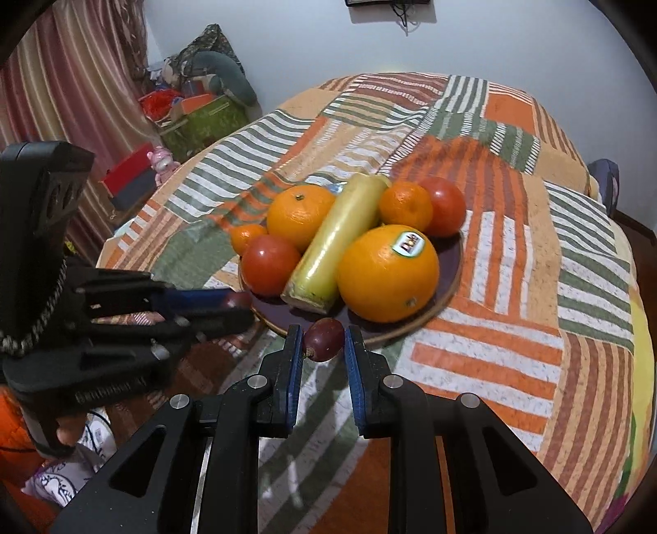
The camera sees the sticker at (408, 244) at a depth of 12.5 cm.
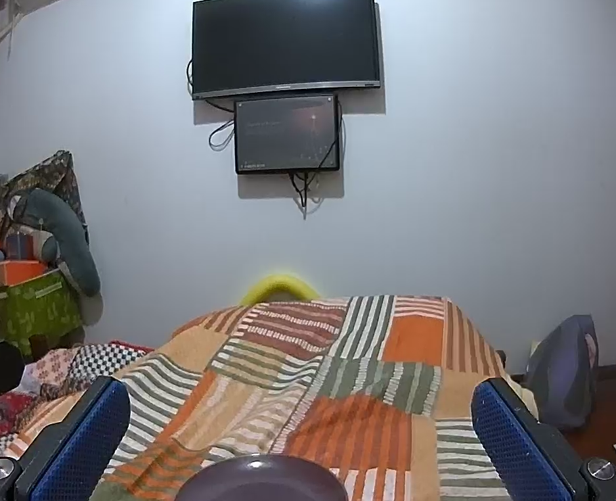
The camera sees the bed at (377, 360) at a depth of 71.4 cm.
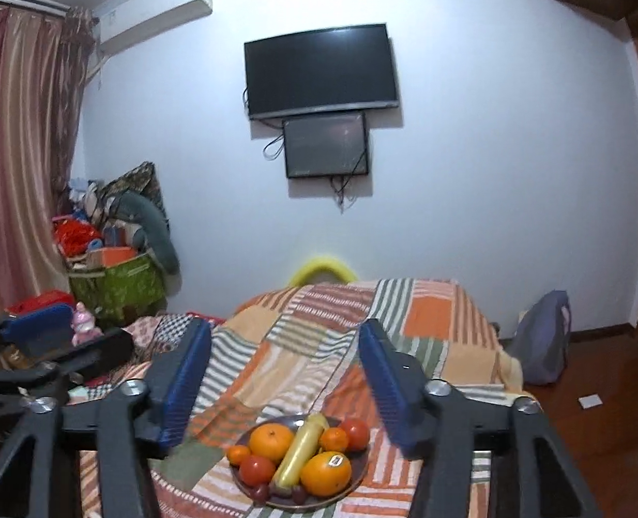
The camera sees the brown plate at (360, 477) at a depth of 33.9 cm.
